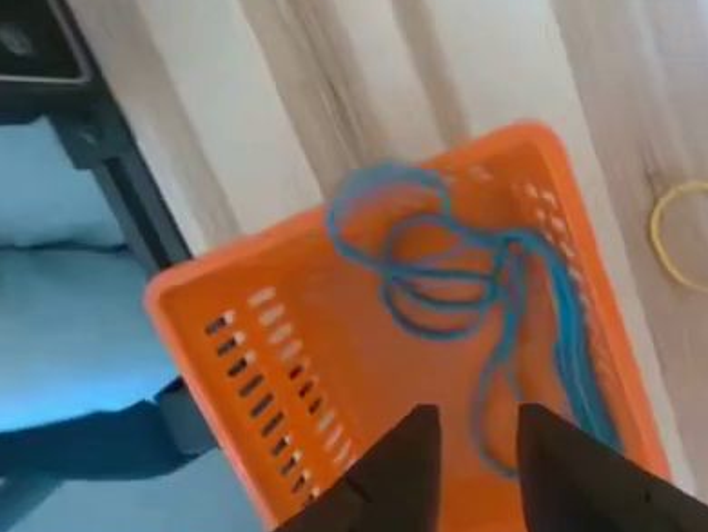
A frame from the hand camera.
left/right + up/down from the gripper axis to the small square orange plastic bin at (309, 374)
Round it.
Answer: left 0.05 metres, down 0.03 metres
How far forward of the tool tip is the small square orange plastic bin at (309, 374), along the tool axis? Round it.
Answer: 0.09 metres
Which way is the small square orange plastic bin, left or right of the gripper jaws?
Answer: left
